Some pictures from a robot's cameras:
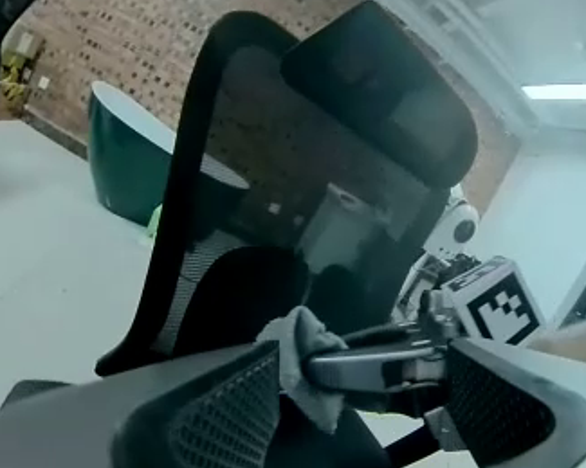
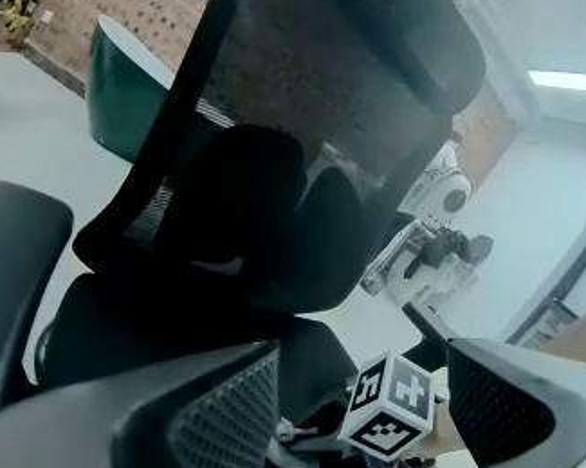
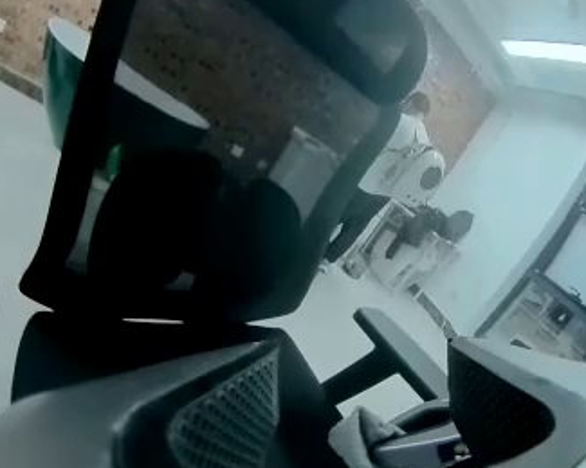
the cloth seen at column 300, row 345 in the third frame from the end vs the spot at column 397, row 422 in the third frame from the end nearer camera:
the cloth seen at column 300, row 345 in the third frame from the end
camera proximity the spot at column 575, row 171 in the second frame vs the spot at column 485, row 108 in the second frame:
the spot at column 575, row 171 in the second frame
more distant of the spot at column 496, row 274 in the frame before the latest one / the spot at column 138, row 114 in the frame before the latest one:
the spot at column 496, row 274 in the frame before the latest one
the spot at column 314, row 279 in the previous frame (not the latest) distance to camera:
53 cm
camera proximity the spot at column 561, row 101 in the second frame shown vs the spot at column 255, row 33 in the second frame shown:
the spot at column 255, row 33 in the second frame shown
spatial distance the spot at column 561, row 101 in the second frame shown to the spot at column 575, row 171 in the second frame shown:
83 cm
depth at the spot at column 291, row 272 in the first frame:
41 cm
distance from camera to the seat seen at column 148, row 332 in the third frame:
46 cm
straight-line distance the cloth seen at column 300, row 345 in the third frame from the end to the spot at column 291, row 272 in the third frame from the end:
20 cm
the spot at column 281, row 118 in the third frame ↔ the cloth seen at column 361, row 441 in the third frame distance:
41 cm
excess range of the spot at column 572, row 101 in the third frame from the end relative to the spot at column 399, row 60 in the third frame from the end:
128 cm
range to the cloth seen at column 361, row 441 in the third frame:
21 cm
